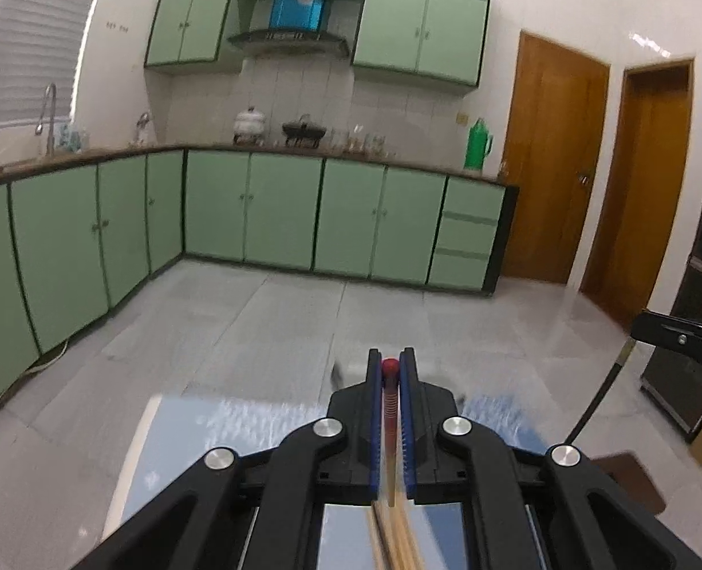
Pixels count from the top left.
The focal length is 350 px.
The surface at (565, 115) lies at roughly 219 centimeters from the camera.
The Euclidean distance from the surface at (173, 71) to the surface at (531, 109) measures 281 centimeters.
The image puts the surface at (339, 179) at a depth of 203 centimeters.
The distance from the surface at (339, 179) to the surface at (403, 186) is 38 centimeters.
From the look of it, the surface at (269, 75) is 227 centimeters from the camera.
Of the pair the surface at (348, 115) and the surface at (403, 186), the one farther out is the surface at (348, 115).
